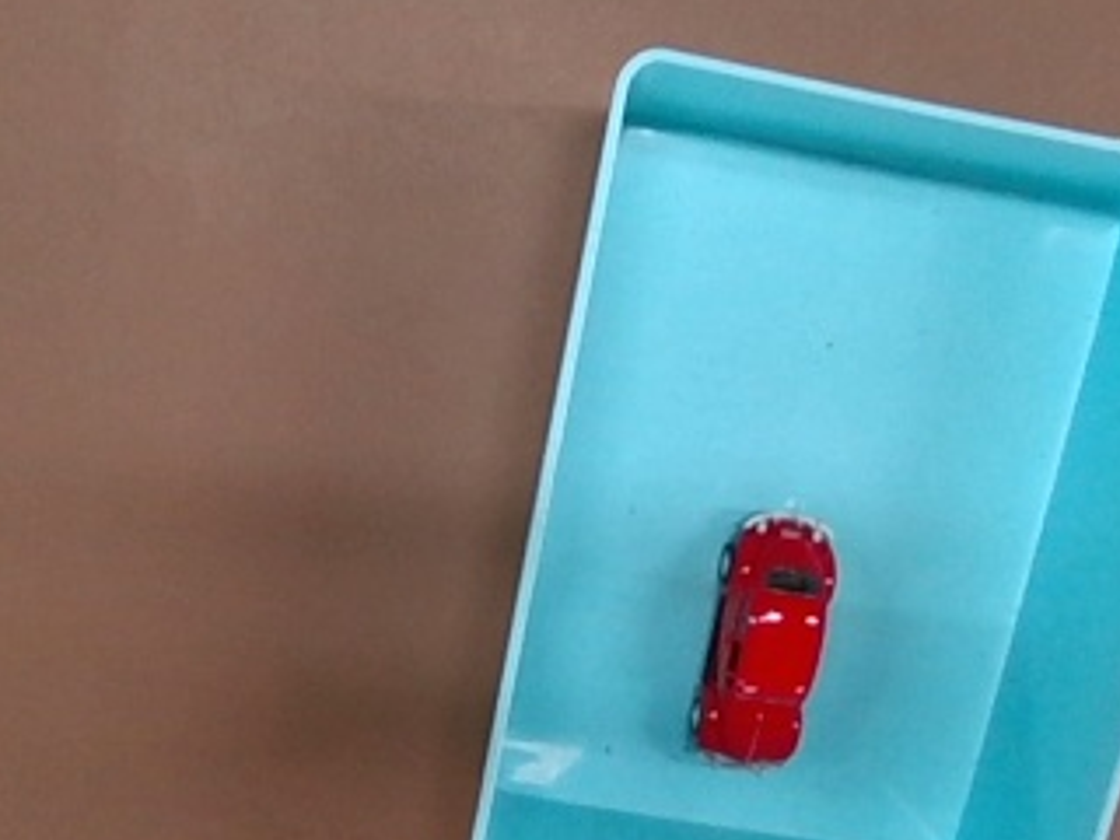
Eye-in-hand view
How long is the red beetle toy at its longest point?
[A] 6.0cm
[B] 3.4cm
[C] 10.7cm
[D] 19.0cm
[C]
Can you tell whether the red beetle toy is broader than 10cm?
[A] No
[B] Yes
[A]
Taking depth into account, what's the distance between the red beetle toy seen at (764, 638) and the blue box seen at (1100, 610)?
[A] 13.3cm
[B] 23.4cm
[A]
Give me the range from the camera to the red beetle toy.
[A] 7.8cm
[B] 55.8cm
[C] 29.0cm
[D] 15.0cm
[B]
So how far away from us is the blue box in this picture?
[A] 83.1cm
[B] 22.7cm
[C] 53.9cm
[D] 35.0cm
[C]
